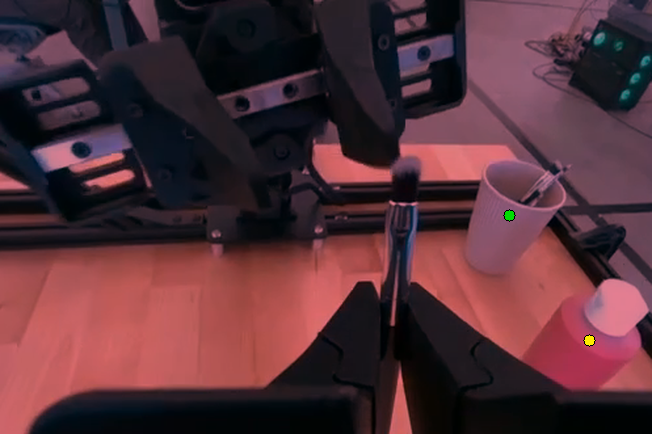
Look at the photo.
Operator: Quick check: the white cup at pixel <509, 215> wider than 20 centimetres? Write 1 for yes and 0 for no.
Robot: 0
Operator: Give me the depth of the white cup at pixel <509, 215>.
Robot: 41.4 centimetres.
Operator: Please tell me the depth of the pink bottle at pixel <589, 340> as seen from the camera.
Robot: 25.6 centimetres.
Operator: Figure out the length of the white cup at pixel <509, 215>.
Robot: 12.1 centimetres.
